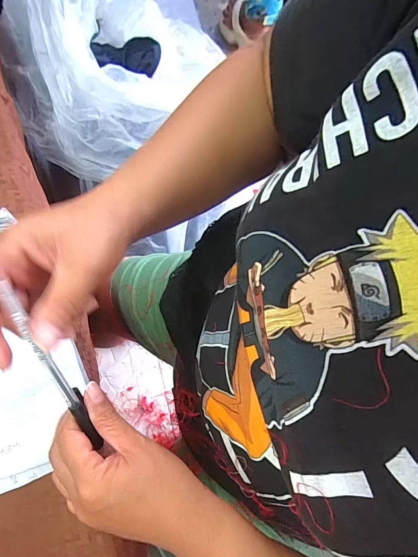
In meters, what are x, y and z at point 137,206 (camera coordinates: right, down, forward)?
(-0.050, -0.042, 0.229)

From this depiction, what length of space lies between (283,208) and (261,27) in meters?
1.507

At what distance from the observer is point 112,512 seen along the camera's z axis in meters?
0.164

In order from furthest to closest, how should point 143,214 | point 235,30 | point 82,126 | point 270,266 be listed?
point 235,30, point 82,126, point 143,214, point 270,266

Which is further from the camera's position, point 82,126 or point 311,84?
point 82,126

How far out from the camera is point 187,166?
0.268 m

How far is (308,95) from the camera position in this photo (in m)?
0.248

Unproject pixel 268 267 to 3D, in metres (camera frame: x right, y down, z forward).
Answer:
(0.030, -0.002, 0.213)

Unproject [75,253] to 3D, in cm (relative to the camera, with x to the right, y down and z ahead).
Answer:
(-7.8, -1.2, 18.9)

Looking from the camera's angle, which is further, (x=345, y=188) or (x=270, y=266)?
(x=270, y=266)

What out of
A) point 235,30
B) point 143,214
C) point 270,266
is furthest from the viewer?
point 235,30

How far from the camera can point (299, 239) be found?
20.1cm

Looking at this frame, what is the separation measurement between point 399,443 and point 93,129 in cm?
58.7

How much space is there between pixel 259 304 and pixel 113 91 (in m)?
0.448

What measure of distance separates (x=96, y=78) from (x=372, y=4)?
0.393m

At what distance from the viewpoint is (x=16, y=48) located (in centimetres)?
65.3

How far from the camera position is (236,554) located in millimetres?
171

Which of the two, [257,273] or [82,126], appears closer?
[257,273]

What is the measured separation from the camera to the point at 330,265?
18.6 cm

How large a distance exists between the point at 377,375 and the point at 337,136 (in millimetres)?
114

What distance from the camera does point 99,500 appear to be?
0.535 ft

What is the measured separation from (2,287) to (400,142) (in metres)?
0.199

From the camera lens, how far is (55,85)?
55.4 centimetres
